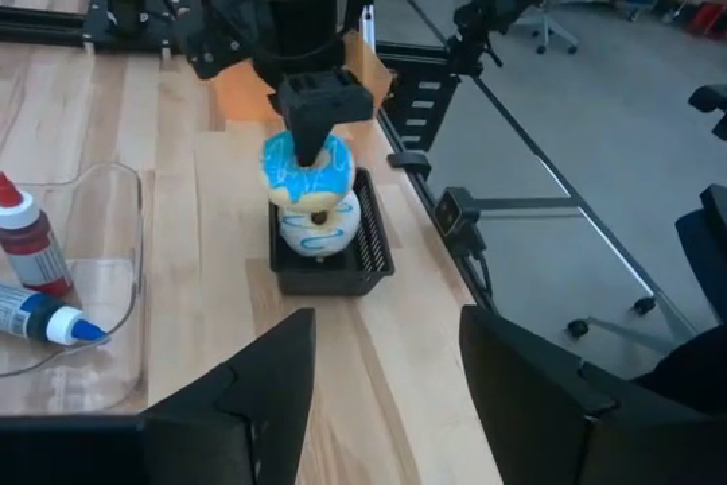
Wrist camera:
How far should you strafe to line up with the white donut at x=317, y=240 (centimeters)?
left: 4.7
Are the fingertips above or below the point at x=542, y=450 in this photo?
above
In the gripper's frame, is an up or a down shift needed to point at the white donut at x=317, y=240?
down
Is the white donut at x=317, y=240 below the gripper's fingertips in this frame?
no
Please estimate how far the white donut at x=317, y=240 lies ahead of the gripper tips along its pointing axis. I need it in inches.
11.6
